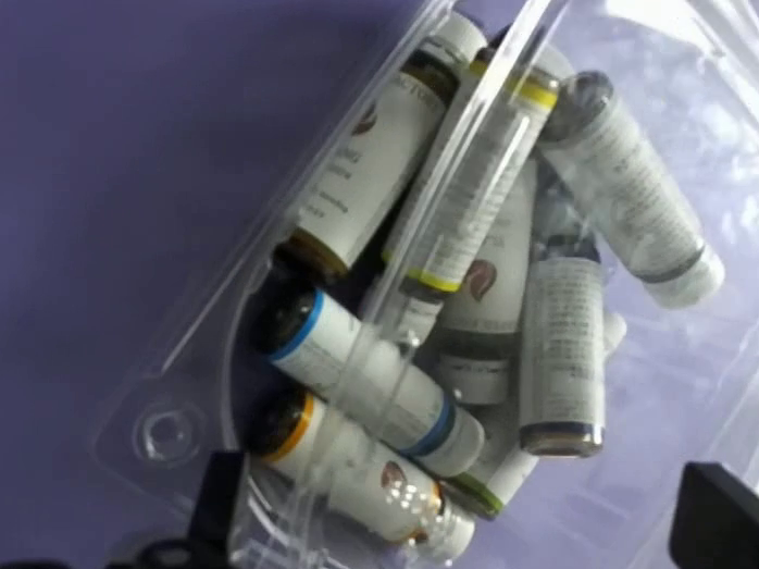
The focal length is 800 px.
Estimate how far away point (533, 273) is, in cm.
23.5
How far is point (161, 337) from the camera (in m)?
0.220
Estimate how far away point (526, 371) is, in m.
0.231
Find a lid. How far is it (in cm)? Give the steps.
Pixel: (687, 289)
Endpoints: (656, 303), (722, 263)
Apparent size = √((722 - 656)² + (303 - 263)²) = 77 px
Actual size ≈ 2.3 cm
Depth = focal length × actual size / apparent size = 800 × 2.3 / 77 = 23.9 cm
